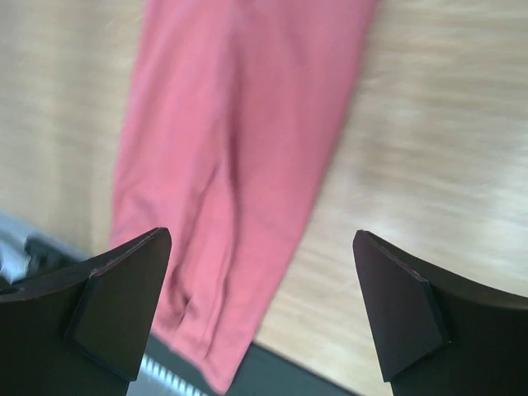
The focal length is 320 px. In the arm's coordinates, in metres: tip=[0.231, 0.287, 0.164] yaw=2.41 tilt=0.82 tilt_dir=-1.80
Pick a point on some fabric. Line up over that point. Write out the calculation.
Fabric: pixel (242, 82)
Spot straight below the gripper: (340, 191)
Gap right in the picture ≈ -0.092 m
Gap up in the picture ≈ 0.095 m
Picture right, in the arm's axes = (cos(yaw), sin(yaw)) = (cos(2.41), sin(2.41)) = (-0.744, 0.668)
Picture up, in the arm's axes = (-sin(yaw), cos(yaw)) = (-0.668, -0.744)
Move = gap right * picture right + gap up * picture up = -0.092 * (-0.744, 0.668) + 0.095 * (-0.668, -0.744) = (0.005, -0.132) m
New position = tip + move = (0.231, 0.287) + (0.005, -0.132) = (0.236, 0.155) m
Length of the move = sqrt(0.005^2 + (-0.132)^2) = 0.132 m
Lined up before the move (within 0.02 m)? 0.132 >= 0.02, so no
